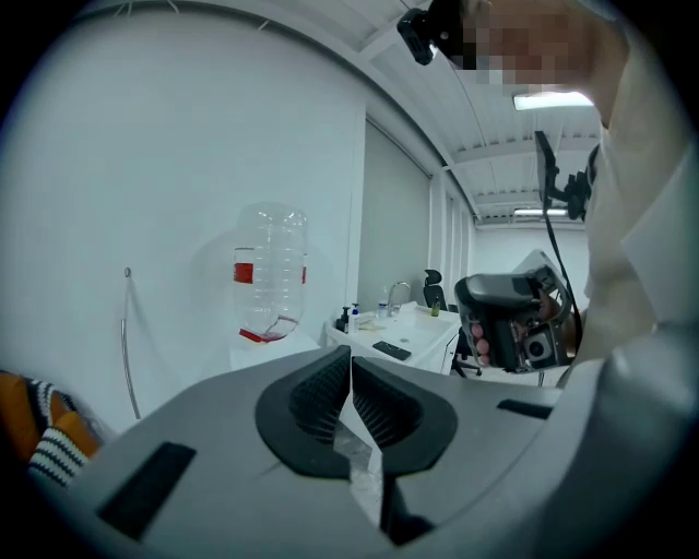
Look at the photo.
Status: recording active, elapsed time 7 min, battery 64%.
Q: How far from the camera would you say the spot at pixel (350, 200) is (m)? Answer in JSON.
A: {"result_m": 0.929}
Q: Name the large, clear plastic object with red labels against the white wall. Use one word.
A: Bottle
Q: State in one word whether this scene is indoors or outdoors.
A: Indoors
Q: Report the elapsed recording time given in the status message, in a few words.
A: 7 minutes elapsed
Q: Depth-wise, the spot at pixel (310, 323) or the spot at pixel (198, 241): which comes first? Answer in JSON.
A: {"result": "spot at pixel (198, 241)"}
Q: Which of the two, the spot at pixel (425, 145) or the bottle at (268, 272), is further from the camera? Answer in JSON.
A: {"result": "spot at pixel (425, 145)"}
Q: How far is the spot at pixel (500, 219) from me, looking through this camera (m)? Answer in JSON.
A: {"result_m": 3.593}
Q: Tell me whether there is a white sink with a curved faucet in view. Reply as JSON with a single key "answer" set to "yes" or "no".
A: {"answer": "yes"}
